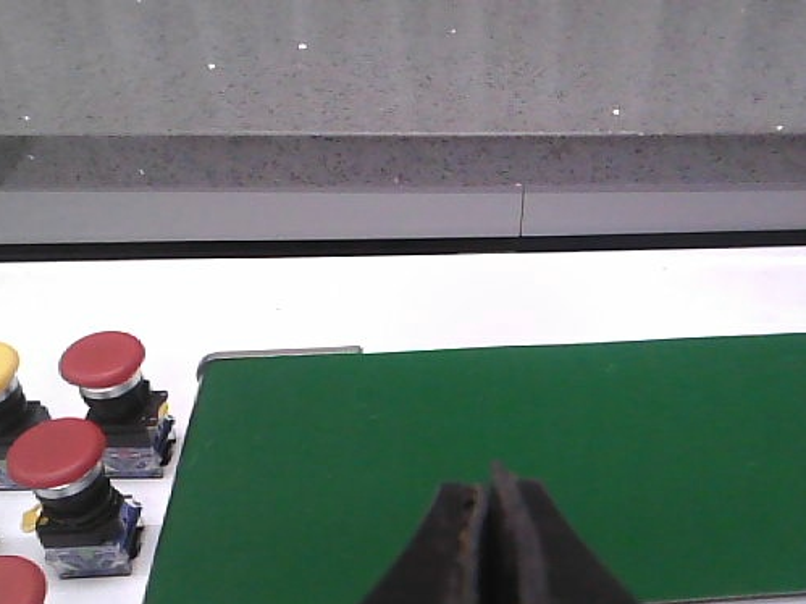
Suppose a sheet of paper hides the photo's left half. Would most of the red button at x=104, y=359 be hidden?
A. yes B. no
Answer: A. yes
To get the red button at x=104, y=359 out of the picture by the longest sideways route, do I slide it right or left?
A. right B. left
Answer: A. right
